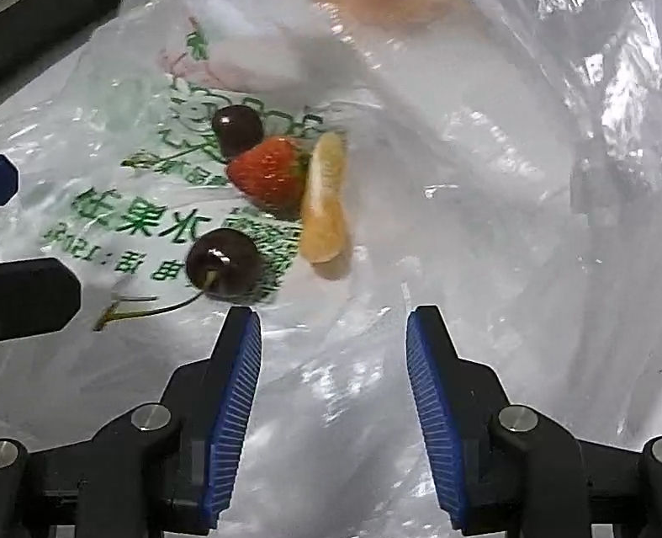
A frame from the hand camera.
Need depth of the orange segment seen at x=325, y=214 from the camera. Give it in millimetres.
198
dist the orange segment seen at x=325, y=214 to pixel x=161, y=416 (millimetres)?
127
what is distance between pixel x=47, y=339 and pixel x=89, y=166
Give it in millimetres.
104
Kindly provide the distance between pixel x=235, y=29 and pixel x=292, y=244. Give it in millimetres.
100
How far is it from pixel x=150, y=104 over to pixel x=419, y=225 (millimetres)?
161
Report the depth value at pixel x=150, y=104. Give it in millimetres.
258
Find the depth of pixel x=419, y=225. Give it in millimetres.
198
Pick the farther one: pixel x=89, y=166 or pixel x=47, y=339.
pixel x=89, y=166
